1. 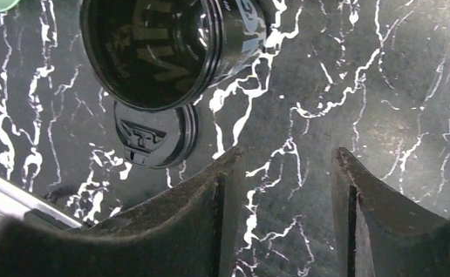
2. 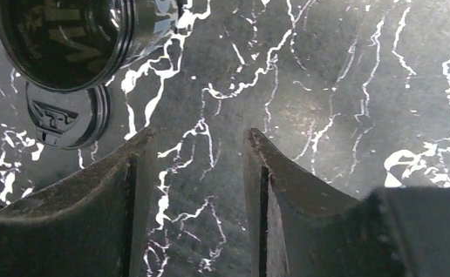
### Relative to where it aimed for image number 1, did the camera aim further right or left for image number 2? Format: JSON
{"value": "right"}

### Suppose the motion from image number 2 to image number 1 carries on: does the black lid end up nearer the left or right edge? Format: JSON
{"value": "right"}

